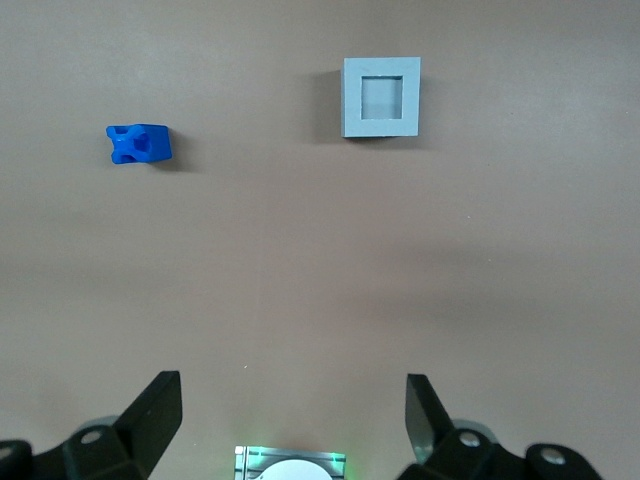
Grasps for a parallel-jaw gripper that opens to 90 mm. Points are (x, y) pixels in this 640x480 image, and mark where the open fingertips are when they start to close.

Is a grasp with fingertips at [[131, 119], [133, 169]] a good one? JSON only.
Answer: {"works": true}

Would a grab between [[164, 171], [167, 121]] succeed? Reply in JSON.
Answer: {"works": false, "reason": "slips"}

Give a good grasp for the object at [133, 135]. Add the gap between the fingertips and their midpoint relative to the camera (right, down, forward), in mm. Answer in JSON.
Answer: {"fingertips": [[134, 117], [143, 169]], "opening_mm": 67, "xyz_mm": [-247, -129, 511]}

